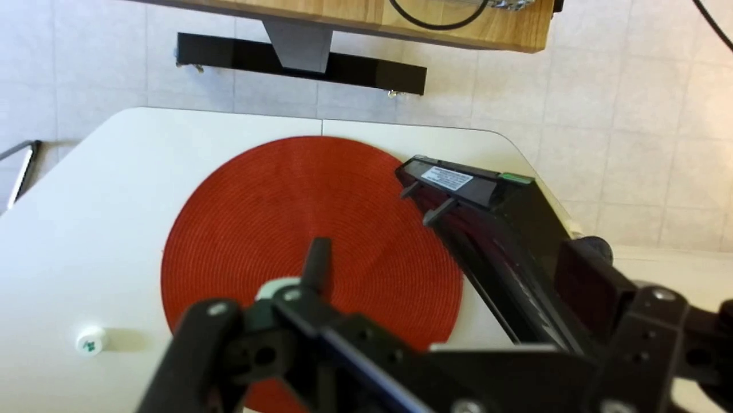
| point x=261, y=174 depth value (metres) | 0.503 |
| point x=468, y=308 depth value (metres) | 0.559 |
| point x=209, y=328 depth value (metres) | 0.100 |
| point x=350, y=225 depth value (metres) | 0.524 |
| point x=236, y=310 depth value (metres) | 0.108 |
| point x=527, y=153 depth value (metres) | 1.362 |
